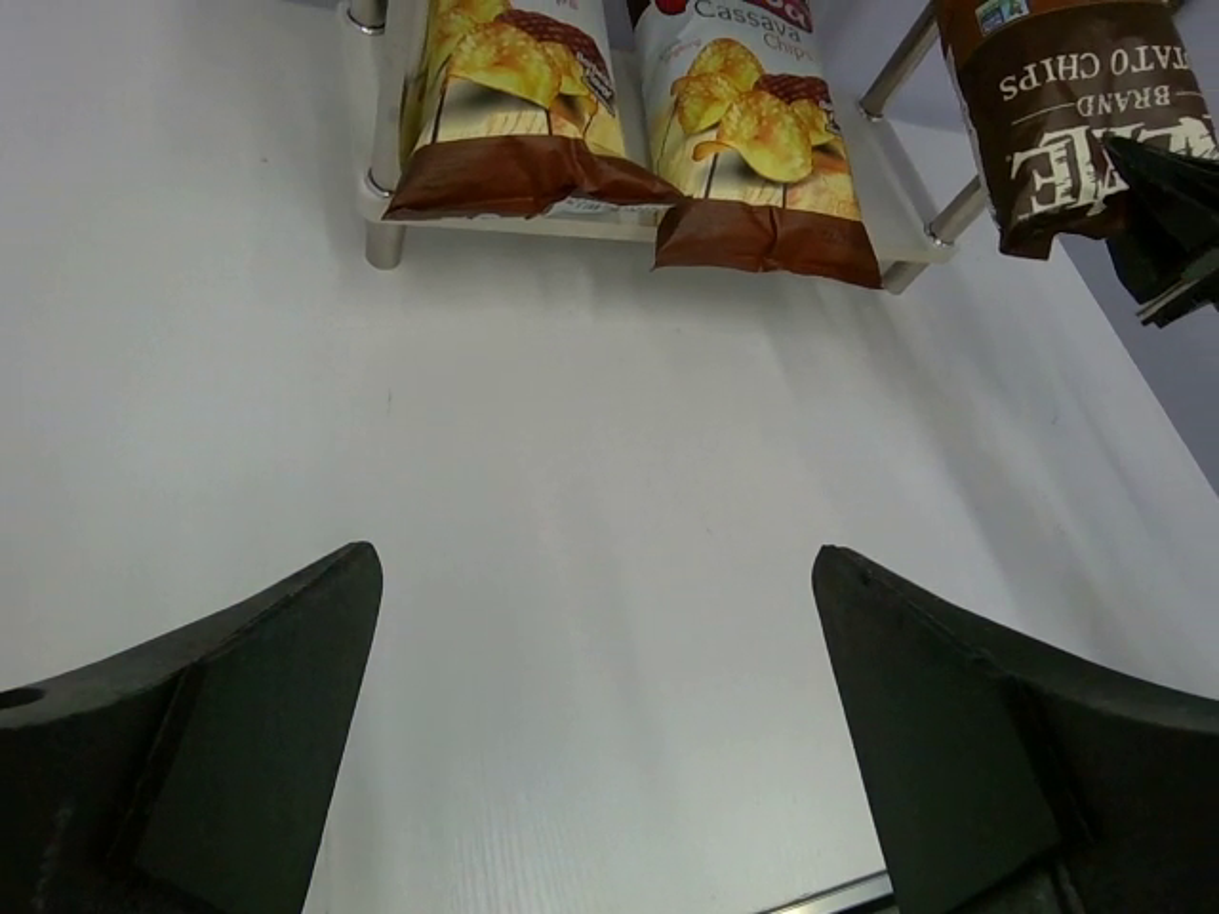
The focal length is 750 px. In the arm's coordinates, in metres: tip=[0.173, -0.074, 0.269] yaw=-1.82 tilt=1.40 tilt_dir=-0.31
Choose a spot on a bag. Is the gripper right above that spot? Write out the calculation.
Bag: pixel (743, 132)
Spot straight below the gripper: (430, 755)
Error right in the picture ~ 0.139 m
Error up in the picture ~ 0.375 m
Picture right, in the arm's axes = (cos(yaw), sin(yaw)) = (cos(-1.82), sin(-1.82)) = (-0.247, -0.969)
Picture up, in the arm's axes = (-sin(yaw), cos(yaw)) = (0.969, -0.247)
Move = error right * picture right + error up * picture up = 0.139 * (-0.247, -0.969) + 0.375 * (0.969, -0.247) = (0.329, -0.227) m
New position = tip + move = (0.173, -0.074) + (0.329, -0.227) = (0.502, -0.301) m
Distance to move = sqrt(0.329**2 + (-0.227)**2) = 0.400 m
Lined up (within 0.02 m)? 0.400 >= 0.02, so no
